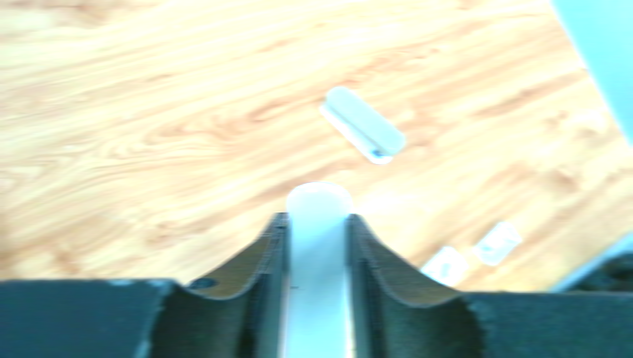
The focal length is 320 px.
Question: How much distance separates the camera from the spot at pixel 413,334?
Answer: The depth is 5.1 centimeters.

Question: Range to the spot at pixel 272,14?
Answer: Maybe 41.9 centimeters.

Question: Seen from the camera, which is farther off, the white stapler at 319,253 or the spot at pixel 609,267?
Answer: That's the spot at pixel 609,267.

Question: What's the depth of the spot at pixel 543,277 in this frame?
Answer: It's 43.5 centimeters away.

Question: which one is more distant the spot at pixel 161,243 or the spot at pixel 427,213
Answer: The spot at pixel 427,213, I'd say.

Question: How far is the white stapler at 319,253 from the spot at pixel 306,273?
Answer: About 1.0 centimeters, straight-line.

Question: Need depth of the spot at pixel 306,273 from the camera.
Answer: About 13.1 centimeters from the camera.

